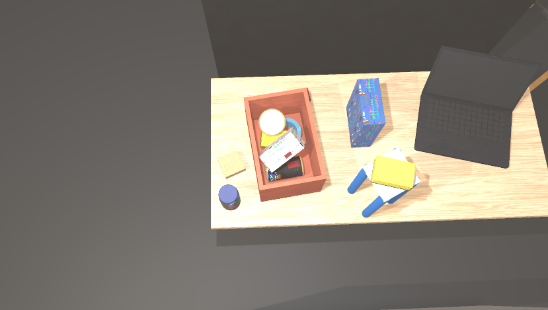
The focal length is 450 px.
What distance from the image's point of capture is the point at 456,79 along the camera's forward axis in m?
1.532

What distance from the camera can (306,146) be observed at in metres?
1.543

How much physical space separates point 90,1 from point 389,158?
2.039m

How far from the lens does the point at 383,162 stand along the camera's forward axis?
1217 millimetres

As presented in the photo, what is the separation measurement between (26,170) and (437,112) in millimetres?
1906

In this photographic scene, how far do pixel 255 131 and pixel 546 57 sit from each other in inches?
71.30

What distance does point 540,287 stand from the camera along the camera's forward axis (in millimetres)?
2076

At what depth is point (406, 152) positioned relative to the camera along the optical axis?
1.543 metres

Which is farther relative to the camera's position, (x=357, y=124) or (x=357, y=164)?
(x=357, y=164)

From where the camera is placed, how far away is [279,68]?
1.972m

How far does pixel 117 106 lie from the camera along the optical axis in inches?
91.43

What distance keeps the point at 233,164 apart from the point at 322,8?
62.6 cm

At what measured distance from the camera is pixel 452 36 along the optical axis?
1785mm

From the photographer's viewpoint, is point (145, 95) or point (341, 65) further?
point (145, 95)

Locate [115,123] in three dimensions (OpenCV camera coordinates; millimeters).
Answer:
(-804, -161, 2295)

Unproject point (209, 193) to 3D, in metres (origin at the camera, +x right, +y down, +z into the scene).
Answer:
(-0.313, 0.186, 2.191)

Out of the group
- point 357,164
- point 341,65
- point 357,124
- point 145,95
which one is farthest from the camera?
point 145,95

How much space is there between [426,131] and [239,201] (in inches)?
26.69

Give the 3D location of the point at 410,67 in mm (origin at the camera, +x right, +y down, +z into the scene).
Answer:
(606, -389, 2011)

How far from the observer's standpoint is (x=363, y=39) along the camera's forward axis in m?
1.781

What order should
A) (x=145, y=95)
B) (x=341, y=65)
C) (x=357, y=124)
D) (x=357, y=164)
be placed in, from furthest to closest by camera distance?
(x=145, y=95)
(x=341, y=65)
(x=357, y=164)
(x=357, y=124)

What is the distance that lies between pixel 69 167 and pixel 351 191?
1464 millimetres
